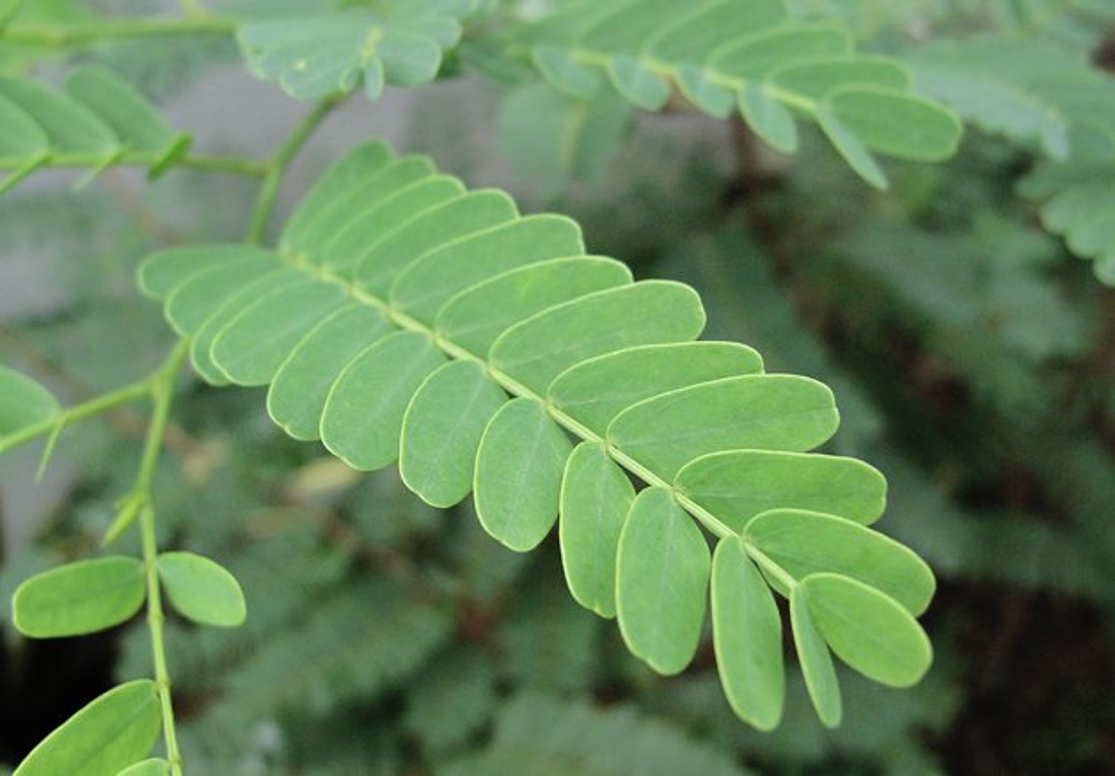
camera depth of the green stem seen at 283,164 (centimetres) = 14
